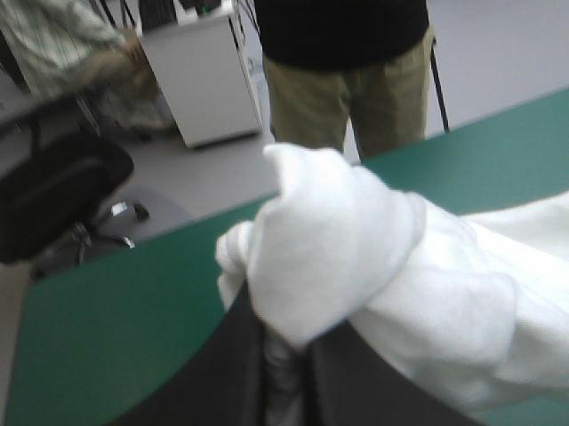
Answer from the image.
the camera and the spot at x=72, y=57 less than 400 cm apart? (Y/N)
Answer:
Y.
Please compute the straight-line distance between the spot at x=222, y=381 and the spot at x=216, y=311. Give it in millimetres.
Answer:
I get 544 mm.
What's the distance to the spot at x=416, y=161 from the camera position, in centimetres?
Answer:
It's roughly 71 cm from the lens.
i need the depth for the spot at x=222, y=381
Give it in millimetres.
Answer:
It's about 70 mm away.
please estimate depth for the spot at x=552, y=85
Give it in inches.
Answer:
Maybe 77 in.
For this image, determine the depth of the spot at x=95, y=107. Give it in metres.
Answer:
That's 2.51 m.
